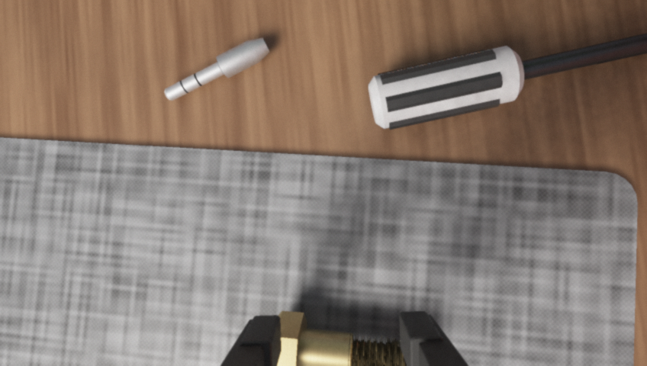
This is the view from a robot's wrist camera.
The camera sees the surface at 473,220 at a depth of 17.9 centimetres.
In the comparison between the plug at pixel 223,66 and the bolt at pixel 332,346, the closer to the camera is the bolt.
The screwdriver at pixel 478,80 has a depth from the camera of 16.1 centimetres.
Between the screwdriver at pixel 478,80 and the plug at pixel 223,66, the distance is 11.1 centimetres.
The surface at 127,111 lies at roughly 20.4 centimetres from the camera.
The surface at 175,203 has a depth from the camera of 19.5 centimetres.
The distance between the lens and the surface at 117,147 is 20.1 centimetres.
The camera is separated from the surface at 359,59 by 19.2 centimetres.
